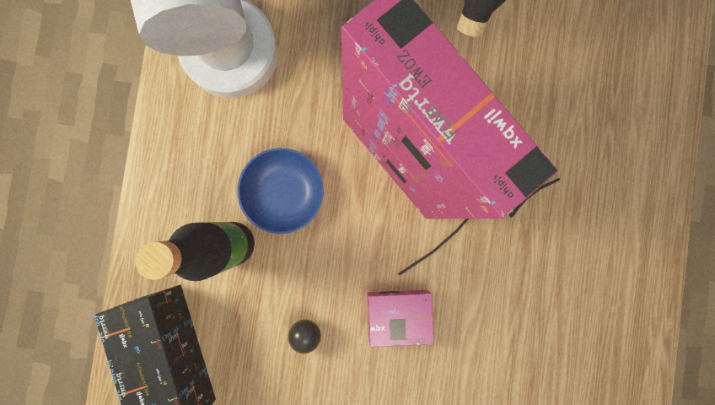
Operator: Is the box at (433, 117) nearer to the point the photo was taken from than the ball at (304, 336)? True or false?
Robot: True.
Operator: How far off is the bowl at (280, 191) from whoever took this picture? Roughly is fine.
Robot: 56 cm.
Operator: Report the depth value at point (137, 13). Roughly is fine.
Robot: 37 cm.
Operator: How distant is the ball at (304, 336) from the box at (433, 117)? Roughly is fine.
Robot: 34 cm.
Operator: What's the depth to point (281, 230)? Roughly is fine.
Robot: 54 cm.
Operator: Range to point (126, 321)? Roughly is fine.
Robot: 46 cm.
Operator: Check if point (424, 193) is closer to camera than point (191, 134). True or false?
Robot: True.
